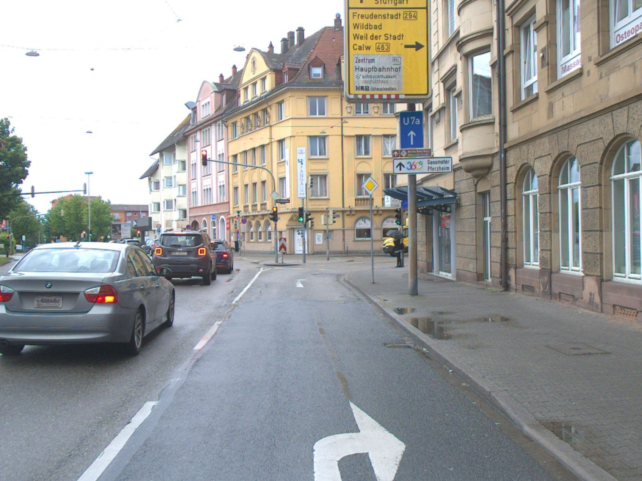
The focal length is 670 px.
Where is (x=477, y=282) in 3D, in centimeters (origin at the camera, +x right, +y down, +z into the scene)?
(464, 120, 1969)

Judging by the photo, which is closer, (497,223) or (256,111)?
(497,223)

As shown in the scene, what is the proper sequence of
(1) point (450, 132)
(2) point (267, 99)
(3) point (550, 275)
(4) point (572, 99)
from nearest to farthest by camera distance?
(4) point (572, 99)
(3) point (550, 275)
(1) point (450, 132)
(2) point (267, 99)

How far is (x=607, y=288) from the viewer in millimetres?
11602

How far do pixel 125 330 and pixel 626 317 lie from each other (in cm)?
799

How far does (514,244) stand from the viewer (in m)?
16.4

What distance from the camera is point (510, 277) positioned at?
54.8 ft

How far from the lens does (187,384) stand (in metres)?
7.13

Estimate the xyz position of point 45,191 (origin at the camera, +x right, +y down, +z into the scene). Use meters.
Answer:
(-22.42, -3.80, 54.72)

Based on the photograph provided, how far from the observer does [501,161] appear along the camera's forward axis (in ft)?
54.9

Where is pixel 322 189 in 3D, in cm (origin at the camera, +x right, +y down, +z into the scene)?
(12, -421, 5781)

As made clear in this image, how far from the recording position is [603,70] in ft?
38.0

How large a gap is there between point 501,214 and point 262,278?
34.5 feet

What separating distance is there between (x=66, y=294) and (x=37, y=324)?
17.1 inches

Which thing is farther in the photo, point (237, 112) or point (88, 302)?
point (237, 112)

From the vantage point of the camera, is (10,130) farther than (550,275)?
Yes

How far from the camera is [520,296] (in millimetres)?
15346

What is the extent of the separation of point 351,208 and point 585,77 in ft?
147

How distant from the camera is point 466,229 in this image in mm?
20846

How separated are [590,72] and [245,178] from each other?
5625 centimetres

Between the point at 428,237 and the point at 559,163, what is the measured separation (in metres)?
13.1

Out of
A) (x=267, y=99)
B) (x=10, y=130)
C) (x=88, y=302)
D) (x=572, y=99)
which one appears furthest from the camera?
(x=267, y=99)

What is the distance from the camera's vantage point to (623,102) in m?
10.7
